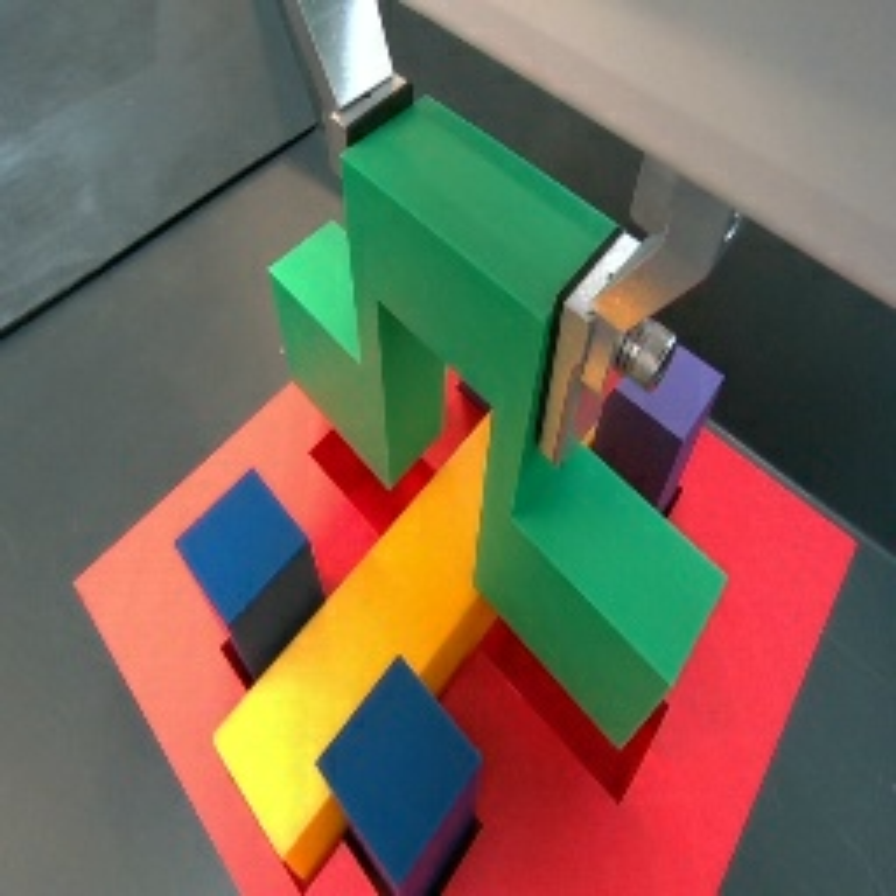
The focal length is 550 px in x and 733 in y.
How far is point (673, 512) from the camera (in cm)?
23.1
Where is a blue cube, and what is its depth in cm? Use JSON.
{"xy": [407, 778], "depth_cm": 13.4}
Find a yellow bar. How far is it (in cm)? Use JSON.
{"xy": [414, 600], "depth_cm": 18.5}
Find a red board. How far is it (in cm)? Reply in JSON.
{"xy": [547, 827], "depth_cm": 17.7}
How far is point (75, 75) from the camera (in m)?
0.39
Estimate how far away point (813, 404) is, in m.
0.28
